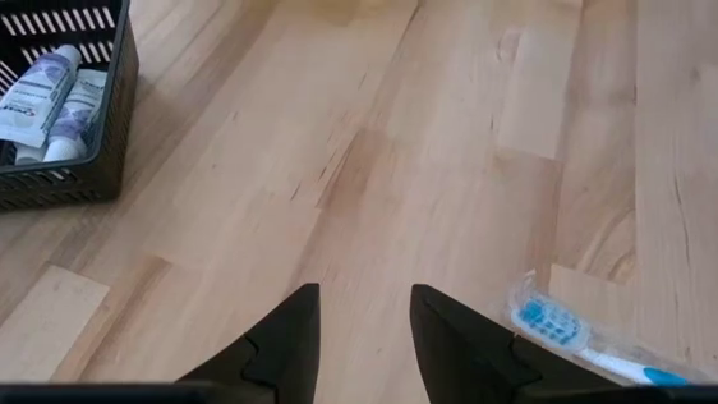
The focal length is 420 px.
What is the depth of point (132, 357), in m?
0.213
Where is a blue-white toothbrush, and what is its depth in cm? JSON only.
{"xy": [544, 318], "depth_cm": 20.8}
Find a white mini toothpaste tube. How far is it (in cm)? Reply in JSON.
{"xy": [18, 120], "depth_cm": 25.1}
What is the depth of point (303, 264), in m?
0.240
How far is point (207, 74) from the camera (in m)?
0.319
